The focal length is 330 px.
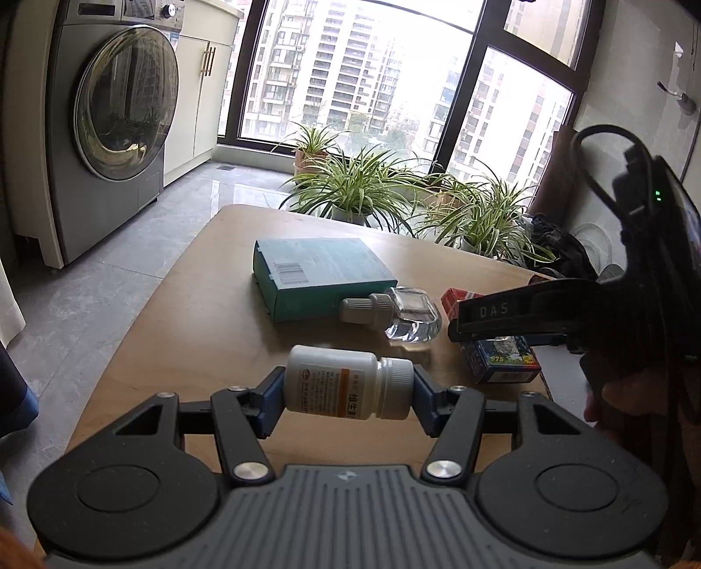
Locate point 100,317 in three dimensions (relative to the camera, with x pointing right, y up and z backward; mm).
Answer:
(-590, -42, -612)

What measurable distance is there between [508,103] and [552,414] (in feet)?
6.46

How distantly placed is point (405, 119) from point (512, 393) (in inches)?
67.72

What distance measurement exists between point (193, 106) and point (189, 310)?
1402mm

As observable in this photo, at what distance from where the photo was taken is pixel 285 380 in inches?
5.13

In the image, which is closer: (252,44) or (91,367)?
(91,367)

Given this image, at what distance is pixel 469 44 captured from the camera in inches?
50.33

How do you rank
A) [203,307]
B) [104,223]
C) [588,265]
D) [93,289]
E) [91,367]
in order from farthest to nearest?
[588,265] > [104,223] > [93,289] > [91,367] > [203,307]

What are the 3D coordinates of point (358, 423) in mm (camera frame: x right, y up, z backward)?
(5, -71, -179)

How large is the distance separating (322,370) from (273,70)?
1.85m

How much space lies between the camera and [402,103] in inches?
59.72

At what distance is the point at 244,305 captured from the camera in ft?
0.77

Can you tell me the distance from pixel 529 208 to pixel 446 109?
71.5 cm

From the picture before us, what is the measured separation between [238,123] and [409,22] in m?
1.10

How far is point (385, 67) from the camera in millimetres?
1398

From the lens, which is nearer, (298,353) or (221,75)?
(298,353)

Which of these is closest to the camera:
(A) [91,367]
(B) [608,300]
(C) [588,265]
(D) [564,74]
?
(B) [608,300]

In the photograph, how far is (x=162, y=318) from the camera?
0.666ft

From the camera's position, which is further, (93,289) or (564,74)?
(564,74)

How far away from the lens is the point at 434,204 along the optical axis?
1318 millimetres

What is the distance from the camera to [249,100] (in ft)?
4.97

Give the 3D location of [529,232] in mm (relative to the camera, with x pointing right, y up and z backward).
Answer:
(846, 317, -1352)

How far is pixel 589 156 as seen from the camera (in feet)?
4.26
